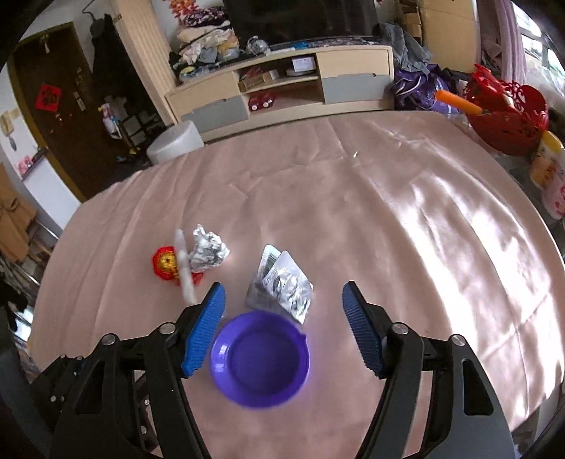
Operator: Now find how far the crumpled foil ball located at (207,251) is from the flat foil packet located at (288,286). Give it in m. Round it. Just the number.
Robot: 0.10
Operator: Give the depth of the white round bin located at (175,141) relative to the camera. Give it in m. Round it. Just the number.
Robot: 0.99
Operator: Is the empty purple bowl located at (260,360) more remote from the camera than the surface at (125,287)? Answer yes or no.
Robot: no
